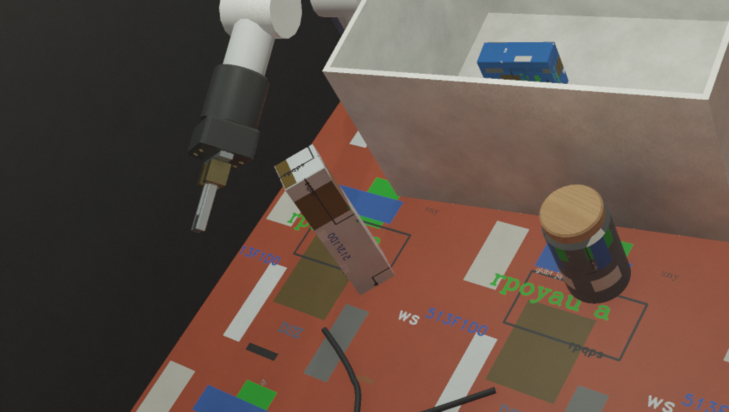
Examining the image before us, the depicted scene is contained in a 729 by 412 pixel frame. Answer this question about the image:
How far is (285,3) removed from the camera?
3.790ft

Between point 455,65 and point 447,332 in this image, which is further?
point 455,65

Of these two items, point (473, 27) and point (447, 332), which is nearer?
point (447, 332)

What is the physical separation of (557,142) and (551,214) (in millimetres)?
77

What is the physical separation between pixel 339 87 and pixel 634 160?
31.5cm

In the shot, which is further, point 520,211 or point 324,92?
point 324,92

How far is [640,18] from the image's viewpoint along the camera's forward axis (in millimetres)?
1346

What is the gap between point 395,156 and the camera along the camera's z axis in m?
1.25

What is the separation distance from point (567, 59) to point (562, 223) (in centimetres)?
35.3

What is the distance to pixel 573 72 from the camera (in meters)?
1.33

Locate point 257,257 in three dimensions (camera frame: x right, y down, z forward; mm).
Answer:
(-128, 62, 1355)

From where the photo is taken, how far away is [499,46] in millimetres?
1310

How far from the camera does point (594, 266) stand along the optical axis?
108.3 centimetres

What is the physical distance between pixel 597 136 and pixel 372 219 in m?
0.34

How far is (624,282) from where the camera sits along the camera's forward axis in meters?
1.12

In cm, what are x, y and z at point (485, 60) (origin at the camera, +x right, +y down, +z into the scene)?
(14.0, -16.8, 130.5)

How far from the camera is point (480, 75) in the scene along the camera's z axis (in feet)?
4.56
